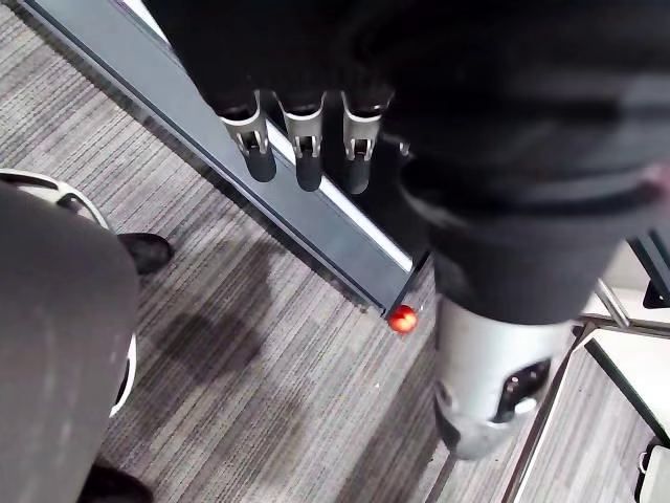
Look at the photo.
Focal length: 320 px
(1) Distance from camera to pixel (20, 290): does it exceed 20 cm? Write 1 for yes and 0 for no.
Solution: 0
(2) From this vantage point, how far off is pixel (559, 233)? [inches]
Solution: Its depth is about 2.3 in.
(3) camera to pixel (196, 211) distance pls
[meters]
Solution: It's 0.538 m away.
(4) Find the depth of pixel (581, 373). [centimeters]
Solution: Close to 89.2 cm.
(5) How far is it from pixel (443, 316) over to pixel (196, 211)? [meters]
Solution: approx 0.539 m
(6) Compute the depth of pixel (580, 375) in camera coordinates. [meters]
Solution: It's roughly 0.892 m from the lens.
